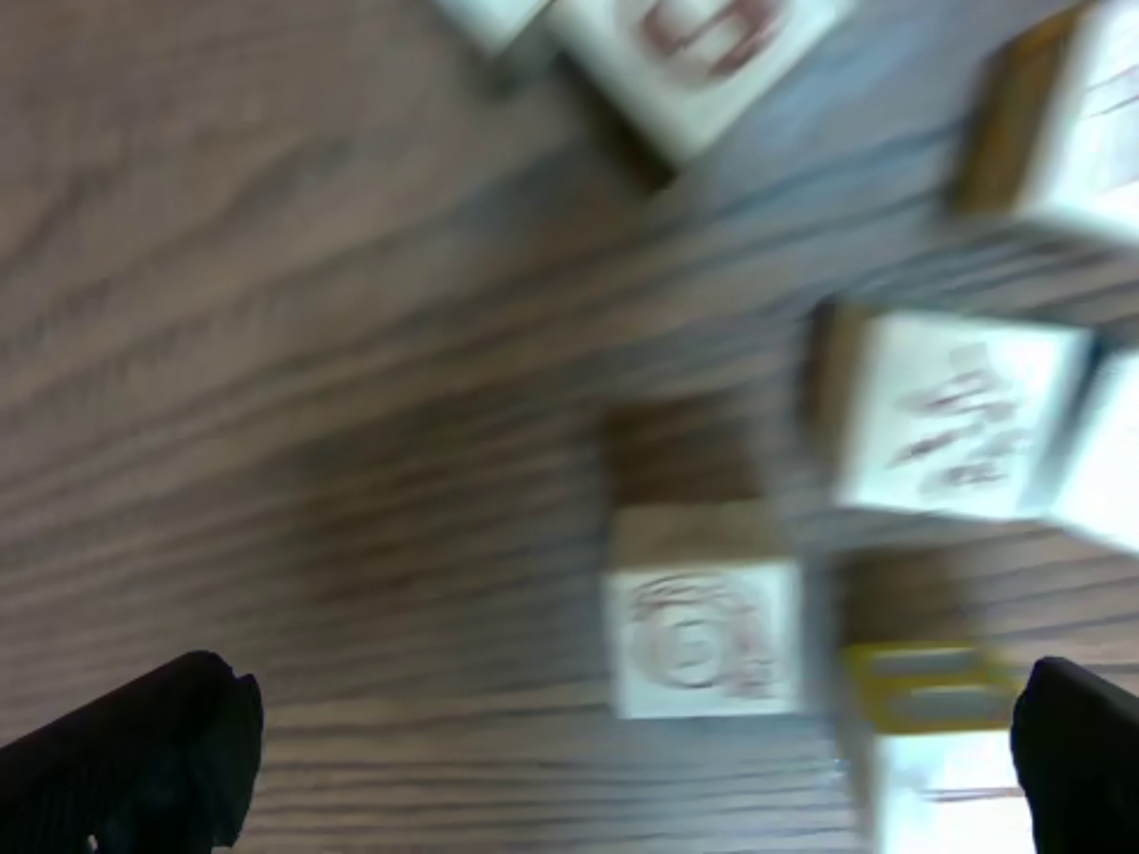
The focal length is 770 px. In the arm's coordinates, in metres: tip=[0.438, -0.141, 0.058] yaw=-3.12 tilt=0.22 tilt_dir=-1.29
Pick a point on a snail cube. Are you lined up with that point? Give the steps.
Snail cube: at (705, 580)
Going straight down, the gripper lands at: (615, 585)
Gap right in the picture ~ 0.014 m
Gap up in the picture ~ 0.002 m
Picture right, in the arm's axes = (cos(yaw), sin(yaw)) = (cos(-3.12), sin(-3.12)) = (-1.000, -0.022)
Picture up, in the arm's axes = (-sin(yaw), cos(yaw)) = (0.022, -1.000)
Move = gap right * picture right + gap up * picture up = 0.014 * (-1.000, -0.022) + 0.002 * (0.022, -1.000) = (-0.014, -0.002) m
Target = tip + move = (0.438, -0.141) + (-0.014, -0.002) = (0.424, -0.143) m
Length of the move = sqrt((-0.014)**2 + (-0.002)**2) = 0.014 m
Lined up (within 0.02 m)? 0.014 < 0.02, so yes
